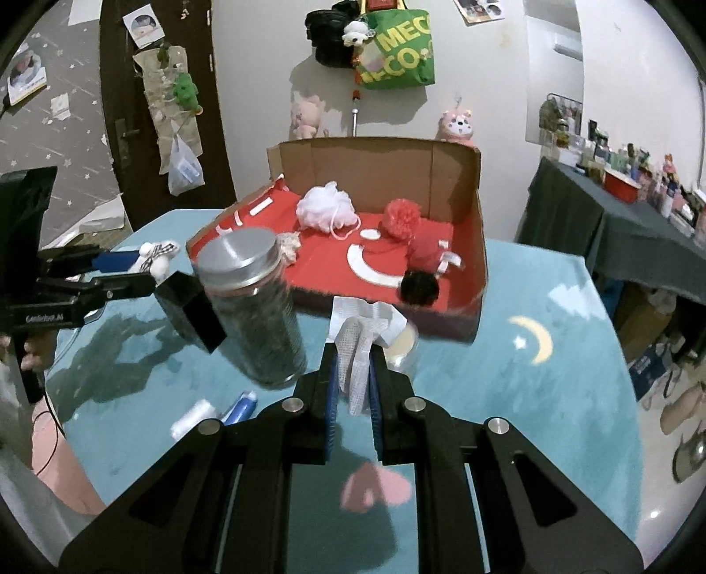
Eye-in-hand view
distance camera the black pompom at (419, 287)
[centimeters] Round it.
27
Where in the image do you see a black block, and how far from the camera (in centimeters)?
(189, 304), 22 cm
